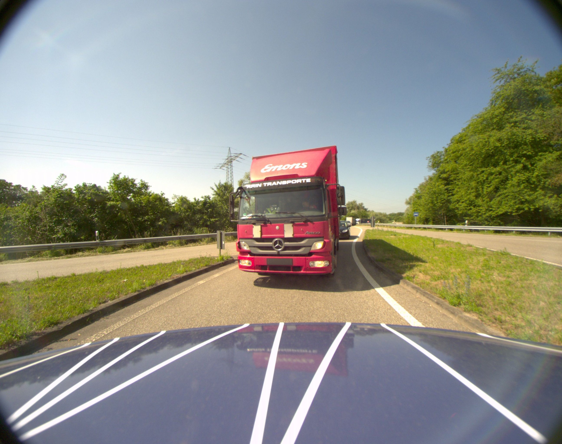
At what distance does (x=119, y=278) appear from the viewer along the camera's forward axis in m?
5.97

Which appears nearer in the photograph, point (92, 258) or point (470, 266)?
point (470, 266)

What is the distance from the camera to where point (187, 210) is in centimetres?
2101

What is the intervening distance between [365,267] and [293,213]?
3367mm

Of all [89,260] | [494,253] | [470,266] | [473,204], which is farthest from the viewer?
[473,204]

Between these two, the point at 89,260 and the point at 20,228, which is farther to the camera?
the point at 20,228

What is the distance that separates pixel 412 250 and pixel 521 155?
75.2 feet

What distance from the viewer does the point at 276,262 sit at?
14.6ft

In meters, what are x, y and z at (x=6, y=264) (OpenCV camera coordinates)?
(-12.87, 1.89, 9.22)

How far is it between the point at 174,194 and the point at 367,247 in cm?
2206

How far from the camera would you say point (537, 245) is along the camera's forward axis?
34.4 feet

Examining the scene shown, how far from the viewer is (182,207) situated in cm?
2021

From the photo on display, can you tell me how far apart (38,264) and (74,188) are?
988 cm

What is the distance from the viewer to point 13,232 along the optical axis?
555 inches

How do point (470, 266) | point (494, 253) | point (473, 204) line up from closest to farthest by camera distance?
1. point (470, 266)
2. point (494, 253)
3. point (473, 204)

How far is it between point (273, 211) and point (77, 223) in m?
19.4

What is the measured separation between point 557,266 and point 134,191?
23947 mm

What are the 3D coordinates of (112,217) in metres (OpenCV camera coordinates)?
(-14.41, -0.57, 16.74)

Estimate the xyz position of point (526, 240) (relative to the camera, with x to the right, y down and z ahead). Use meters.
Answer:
(16.18, 1.10, 13.08)

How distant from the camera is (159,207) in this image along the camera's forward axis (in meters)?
18.2

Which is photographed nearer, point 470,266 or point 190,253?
point 470,266

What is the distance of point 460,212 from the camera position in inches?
1145

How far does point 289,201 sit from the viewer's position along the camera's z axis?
17.8 feet
